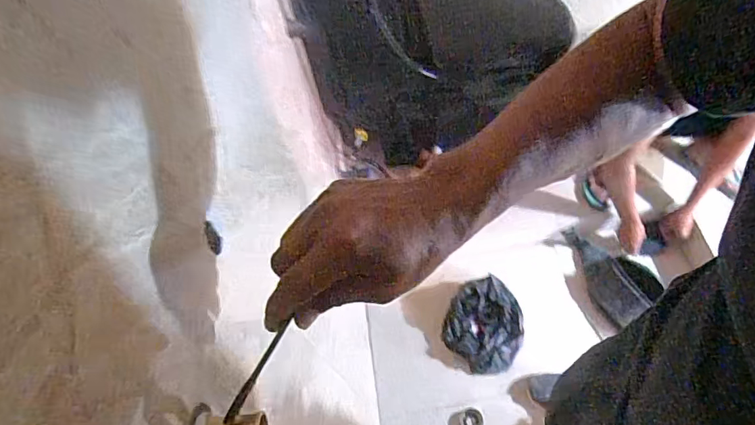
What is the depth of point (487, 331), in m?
1.356
